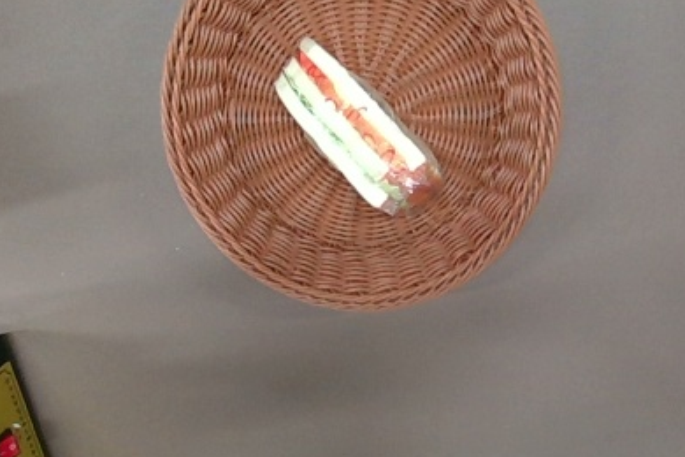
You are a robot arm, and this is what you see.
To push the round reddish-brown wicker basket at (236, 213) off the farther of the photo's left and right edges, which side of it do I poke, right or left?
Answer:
left
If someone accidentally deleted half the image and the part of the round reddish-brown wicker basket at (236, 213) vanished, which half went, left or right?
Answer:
left
